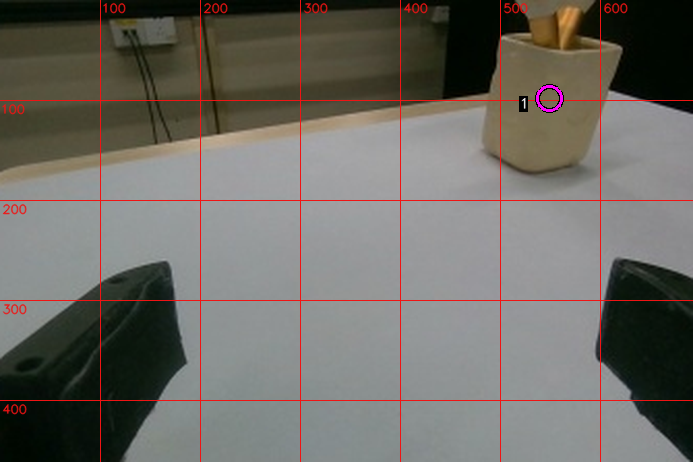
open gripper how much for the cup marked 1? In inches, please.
3.8 in
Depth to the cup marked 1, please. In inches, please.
14.8 in
